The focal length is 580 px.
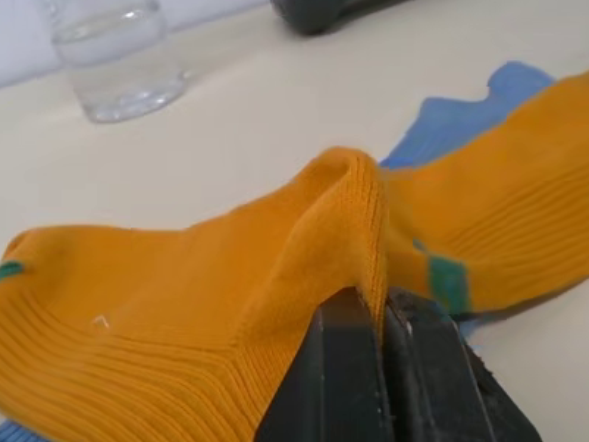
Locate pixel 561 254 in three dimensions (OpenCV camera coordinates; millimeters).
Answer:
(76, 10, 163)

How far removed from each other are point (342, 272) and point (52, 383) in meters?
0.096

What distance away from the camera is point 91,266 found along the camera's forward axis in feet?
0.655

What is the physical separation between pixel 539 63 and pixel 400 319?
0.796ft

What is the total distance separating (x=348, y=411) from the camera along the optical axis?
62 millimetres

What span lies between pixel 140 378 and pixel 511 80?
20.3 cm

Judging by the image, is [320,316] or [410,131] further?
[410,131]

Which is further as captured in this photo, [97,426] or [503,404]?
[97,426]

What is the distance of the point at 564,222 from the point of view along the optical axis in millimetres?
172

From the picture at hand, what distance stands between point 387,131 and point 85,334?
15.1 centimetres

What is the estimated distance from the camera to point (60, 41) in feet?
1.100

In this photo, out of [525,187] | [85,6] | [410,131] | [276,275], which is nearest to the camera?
[276,275]

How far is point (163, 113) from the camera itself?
1.163 feet

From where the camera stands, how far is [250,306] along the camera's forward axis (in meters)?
0.130

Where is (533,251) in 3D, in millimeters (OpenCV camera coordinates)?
(69, 9, 164)

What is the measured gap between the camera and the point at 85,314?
178mm

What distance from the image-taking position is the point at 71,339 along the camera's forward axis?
0.556 feet

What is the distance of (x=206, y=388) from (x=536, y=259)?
3.88 inches

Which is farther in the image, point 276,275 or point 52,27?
point 52,27

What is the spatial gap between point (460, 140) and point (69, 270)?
0.501ft

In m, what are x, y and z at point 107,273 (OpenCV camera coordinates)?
(-0.062, 0.018, 0.194)

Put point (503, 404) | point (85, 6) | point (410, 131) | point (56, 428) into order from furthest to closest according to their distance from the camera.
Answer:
1. point (85, 6)
2. point (410, 131)
3. point (56, 428)
4. point (503, 404)

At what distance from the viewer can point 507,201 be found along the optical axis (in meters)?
0.181
